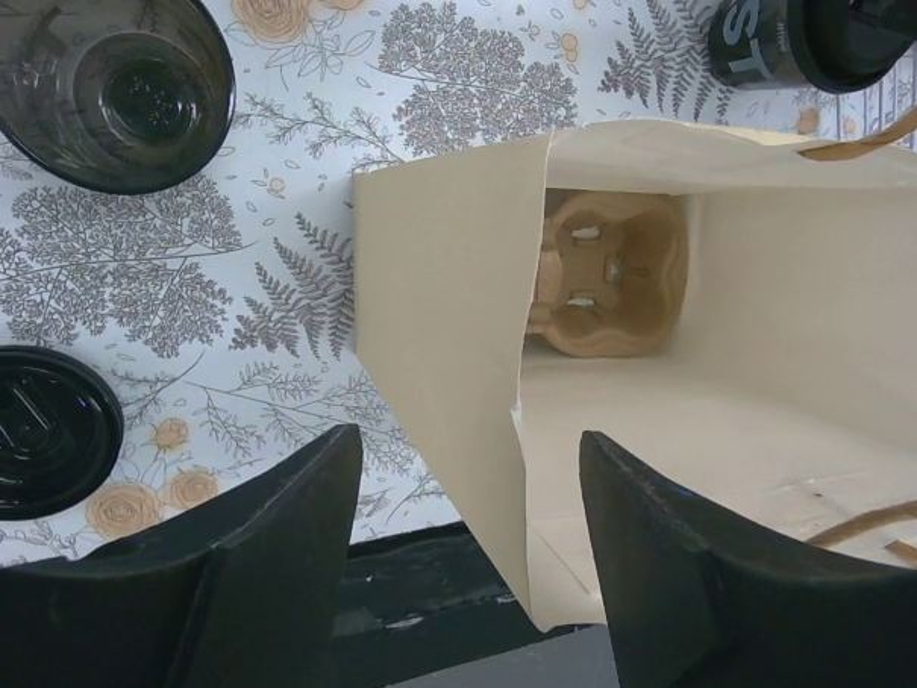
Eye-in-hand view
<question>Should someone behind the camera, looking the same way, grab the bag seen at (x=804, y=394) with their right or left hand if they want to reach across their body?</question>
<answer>left</answer>
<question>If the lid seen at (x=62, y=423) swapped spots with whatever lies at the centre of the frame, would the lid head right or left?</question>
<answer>right</answer>
